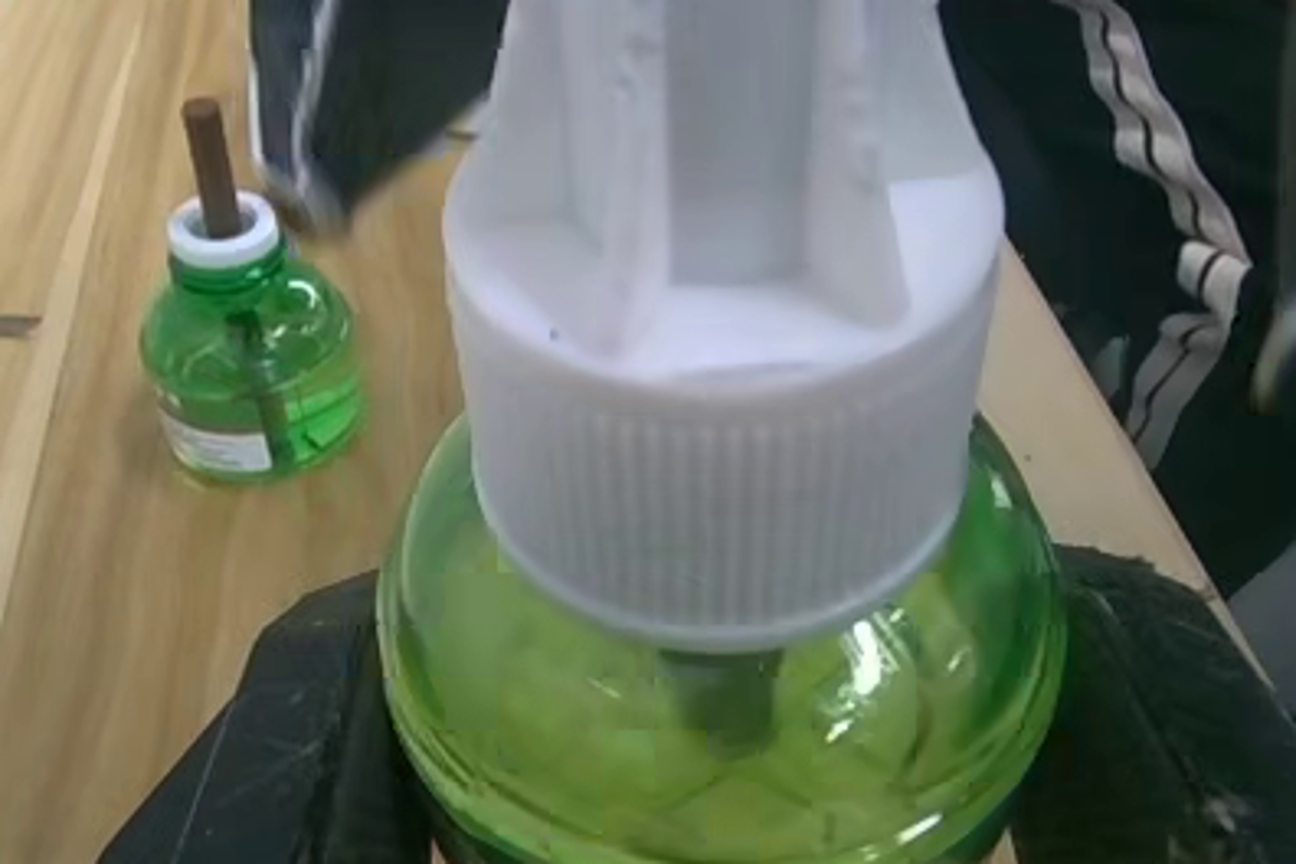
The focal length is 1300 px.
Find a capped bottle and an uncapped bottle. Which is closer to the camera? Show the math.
Capped bottle: at (715, 721), depth ~ 6.8 cm
Uncapped bottle: at (247, 338), depth ~ 25.8 cm
Comparison: 6.8 < 25.8
Closer to the camera: capped bottle
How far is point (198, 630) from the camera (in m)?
0.241
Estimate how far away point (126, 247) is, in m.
0.330
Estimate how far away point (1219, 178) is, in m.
0.715
